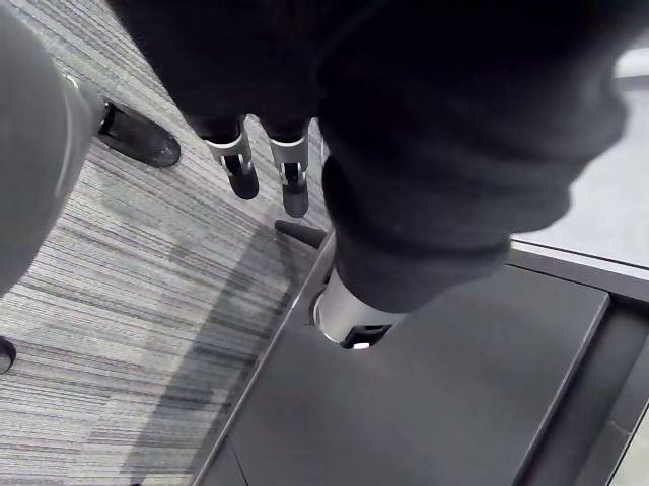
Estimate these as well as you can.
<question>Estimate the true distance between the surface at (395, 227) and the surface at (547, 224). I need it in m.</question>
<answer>It comes to 0.033 metres.</answer>
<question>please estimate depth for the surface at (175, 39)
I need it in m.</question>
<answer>Around 0.066 metres.</answer>
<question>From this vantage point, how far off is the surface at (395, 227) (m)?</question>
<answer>Close to 0.070 metres.</answer>
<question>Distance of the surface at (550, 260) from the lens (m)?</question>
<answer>0.243 metres from the camera.</answer>
